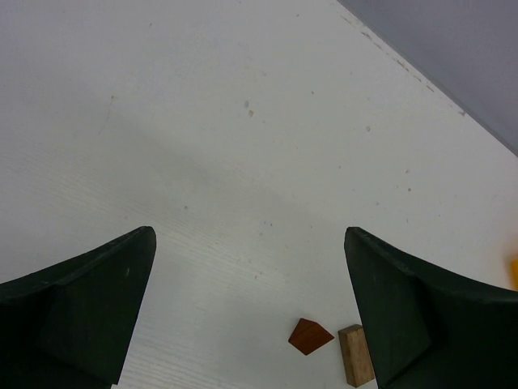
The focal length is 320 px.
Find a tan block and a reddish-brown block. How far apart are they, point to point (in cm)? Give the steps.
Tan block: pixel (356, 354), depth ≈ 36.2 cm
Reddish-brown block: pixel (311, 335), depth ≈ 33.6 cm
Offset in the image plane ≈ 6.6 cm
Depth offset = 36.2 - 33.6 = 2.6 cm
Total distance = sqrt(offset in the image plane^2 + depth offset^2) = sqrt(6.6^2 + 2.6^2) = 7.1 cm
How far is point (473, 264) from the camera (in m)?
0.500
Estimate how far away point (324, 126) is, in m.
0.409
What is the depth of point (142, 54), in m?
0.319
